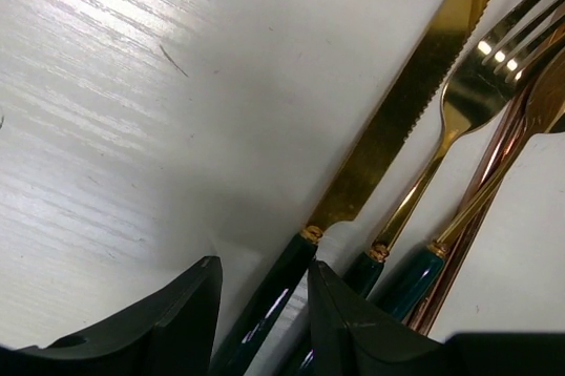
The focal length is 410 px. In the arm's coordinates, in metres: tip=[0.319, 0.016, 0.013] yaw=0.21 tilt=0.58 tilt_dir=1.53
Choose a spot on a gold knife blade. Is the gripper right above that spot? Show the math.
Gold knife blade: at (451, 27)
Where the gripper would land: (259, 263)
Offset right in the image ≈ 0.062 m
Offset up in the image ≈ 0.080 m
Image right, in the arm's axes = (cos(yaw), sin(yaw)) = (cos(0.21), sin(0.21)) = (0.978, 0.208)
Image up, in the arm's axes = (-sin(yaw), cos(yaw)) = (-0.208, 0.978)
Move = offset right · image right + offset up · image up = 0.062 · (0.978, 0.208) + 0.080 · (-0.208, 0.978) = (0.044, 0.091) m
Goal = tip + move = (0.319, 0.016) + (0.044, 0.091) = (0.363, 0.107) m
Length of the move = √(0.044² + 0.091²) = 0.101 m
Lined up (within 0.02 m)? 0.101 ≥ 0.02, so no
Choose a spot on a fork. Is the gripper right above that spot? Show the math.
Fork: at (504, 59)
Where the gripper would land: (259, 263)
Offset right in the image ≈ 0.083 m
Offset up in the image ≈ 0.071 m
Image right, in the arm's axes = (cos(yaw), sin(yaw)) = (cos(0.21), sin(0.21)) = (0.978, 0.208)
Image up, in the arm's axes = (-sin(yaw), cos(yaw)) = (-0.208, 0.978)
Move = offset right · image right + offset up · image up = 0.083 · (0.978, 0.208) + 0.071 · (-0.208, 0.978) = (0.066, 0.087) m
Goal = tip + move = (0.319, 0.016) + (0.066, 0.087) = (0.385, 0.103) m
Length of the move = √(0.066² + 0.087²) = 0.109 m
Lined up (within 0.02 m)? 0.109 ≥ 0.02, so no
